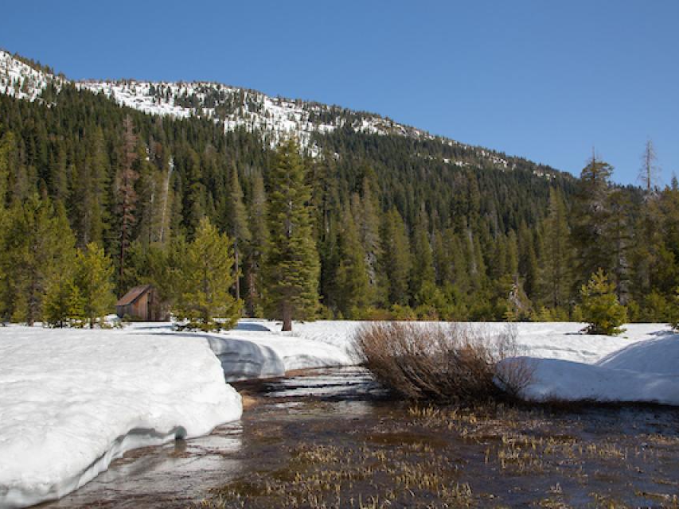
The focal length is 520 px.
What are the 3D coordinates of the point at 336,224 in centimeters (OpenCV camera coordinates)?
(-35, -341, 5931)

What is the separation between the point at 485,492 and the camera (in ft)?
18.1

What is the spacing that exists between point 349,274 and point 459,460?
130 feet

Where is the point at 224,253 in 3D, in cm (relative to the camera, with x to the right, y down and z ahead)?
(-538, -5, 2432)

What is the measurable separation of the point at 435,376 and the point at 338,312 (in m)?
31.9

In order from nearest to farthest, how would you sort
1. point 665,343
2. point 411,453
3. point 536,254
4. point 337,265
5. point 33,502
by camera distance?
point 33,502 → point 411,453 → point 665,343 → point 337,265 → point 536,254

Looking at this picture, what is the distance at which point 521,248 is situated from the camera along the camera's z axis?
71626 millimetres

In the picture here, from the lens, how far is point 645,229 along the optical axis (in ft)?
135

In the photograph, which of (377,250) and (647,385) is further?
(377,250)

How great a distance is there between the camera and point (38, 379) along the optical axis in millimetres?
7942

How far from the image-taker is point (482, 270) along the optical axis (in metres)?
68.8

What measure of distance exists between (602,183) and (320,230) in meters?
36.3

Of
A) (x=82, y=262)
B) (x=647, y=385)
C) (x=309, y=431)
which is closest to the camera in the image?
(x=309, y=431)

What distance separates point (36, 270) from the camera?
2933cm

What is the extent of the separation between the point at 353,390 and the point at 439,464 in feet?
24.1

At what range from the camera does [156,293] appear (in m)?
39.6

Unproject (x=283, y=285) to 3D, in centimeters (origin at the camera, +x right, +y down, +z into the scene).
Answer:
(-297, 164, 2779)

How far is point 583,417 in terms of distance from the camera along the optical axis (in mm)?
9952

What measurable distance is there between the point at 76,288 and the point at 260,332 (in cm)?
872

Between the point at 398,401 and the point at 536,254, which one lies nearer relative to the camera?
the point at 398,401

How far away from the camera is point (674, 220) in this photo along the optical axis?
41.7 meters

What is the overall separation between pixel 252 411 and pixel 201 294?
1321cm

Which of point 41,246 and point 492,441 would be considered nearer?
point 492,441
